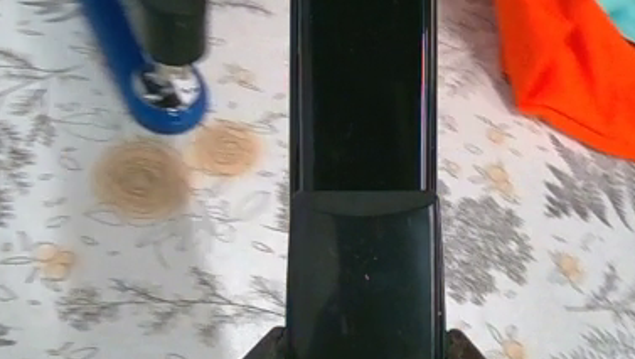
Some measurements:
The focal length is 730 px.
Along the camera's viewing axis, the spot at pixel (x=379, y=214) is twelve centimetres out.
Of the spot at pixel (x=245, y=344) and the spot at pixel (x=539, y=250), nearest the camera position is the spot at pixel (x=245, y=344).
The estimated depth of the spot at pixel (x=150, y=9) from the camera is twenty-nine centimetres.
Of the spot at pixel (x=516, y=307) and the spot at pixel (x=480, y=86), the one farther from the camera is the spot at pixel (x=480, y=86).
